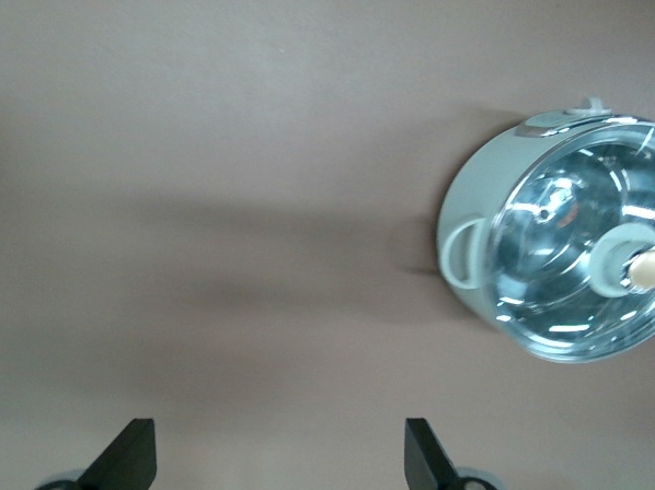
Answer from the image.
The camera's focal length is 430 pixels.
the beige knob along-axis offset from the gripper tips (m): 0.192
pre-approach TCP alignment for the beige knob (m): 0.287 right / 0.041 up
